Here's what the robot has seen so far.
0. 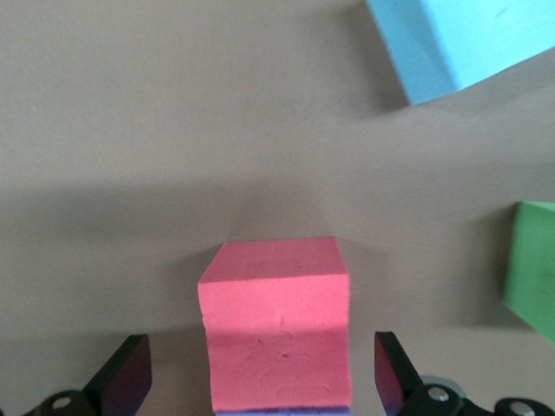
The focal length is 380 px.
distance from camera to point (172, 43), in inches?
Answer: ~7.7 in
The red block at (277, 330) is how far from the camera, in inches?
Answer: ~6.0 in
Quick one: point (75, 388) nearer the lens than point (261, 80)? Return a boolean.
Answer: false
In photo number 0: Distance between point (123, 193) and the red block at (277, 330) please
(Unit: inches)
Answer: ~4.7 in
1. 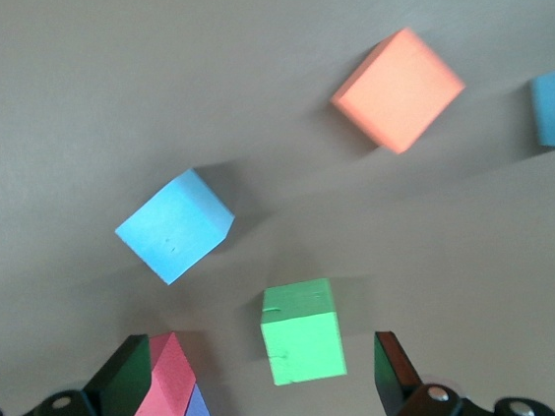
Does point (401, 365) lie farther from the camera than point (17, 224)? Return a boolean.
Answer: false
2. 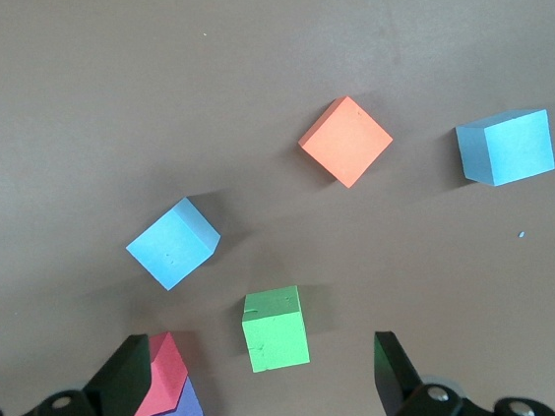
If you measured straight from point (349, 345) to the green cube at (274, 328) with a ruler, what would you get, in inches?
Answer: ~4.9 in
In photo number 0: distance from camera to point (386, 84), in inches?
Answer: ~7.6 in
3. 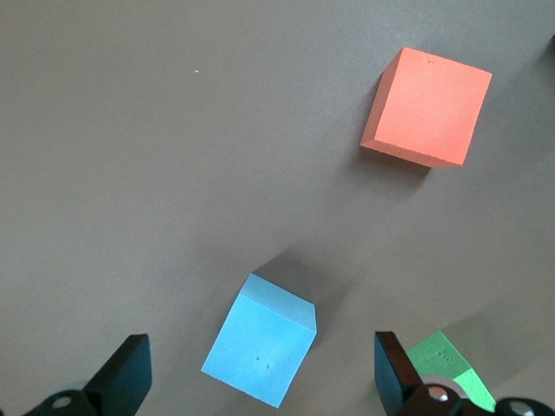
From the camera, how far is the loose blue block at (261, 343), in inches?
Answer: ~10.2 in
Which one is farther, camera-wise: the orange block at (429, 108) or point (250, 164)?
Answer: point (250, 164)
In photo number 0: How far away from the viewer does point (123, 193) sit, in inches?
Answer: ~8.3 in
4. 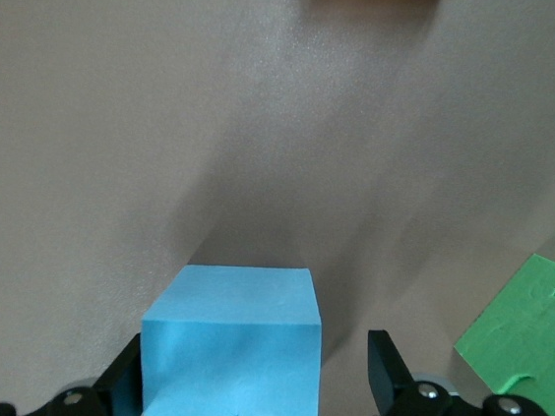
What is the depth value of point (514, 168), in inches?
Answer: ~6.8 in
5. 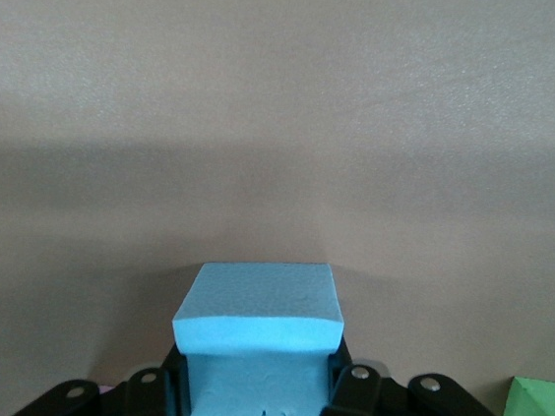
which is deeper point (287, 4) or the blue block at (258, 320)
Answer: point (287, 4)
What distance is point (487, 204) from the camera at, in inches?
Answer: ~6.8 in
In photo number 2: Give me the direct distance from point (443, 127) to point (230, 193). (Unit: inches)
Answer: ~9.4 in
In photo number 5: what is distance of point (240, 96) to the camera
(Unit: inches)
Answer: ~6.6 in
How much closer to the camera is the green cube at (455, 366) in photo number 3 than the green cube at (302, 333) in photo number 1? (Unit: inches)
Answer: 1.9 in
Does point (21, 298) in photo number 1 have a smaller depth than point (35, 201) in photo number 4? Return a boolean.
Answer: false
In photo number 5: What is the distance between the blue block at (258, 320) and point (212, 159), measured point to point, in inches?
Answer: ~3.2 in
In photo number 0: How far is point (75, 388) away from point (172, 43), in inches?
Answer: ~8.3 in
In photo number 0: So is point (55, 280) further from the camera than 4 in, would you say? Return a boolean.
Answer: true
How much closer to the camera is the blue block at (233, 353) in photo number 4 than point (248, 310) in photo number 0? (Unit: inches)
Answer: 1.1 in
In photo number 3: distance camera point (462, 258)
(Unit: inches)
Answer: ~11.8 in
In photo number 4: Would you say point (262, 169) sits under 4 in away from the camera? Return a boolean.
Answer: false
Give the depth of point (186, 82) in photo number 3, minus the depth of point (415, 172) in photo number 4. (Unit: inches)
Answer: 5.2 in
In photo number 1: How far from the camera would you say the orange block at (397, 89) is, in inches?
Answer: ~10.2 in
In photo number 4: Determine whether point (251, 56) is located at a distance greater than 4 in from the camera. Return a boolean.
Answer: true
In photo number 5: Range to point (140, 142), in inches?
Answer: ~6.8 in
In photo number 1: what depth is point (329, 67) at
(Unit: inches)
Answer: ~12.2 in
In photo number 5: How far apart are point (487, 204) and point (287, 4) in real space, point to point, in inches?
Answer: ~5.0 in
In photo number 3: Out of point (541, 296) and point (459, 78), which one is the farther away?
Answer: point (541, 296)
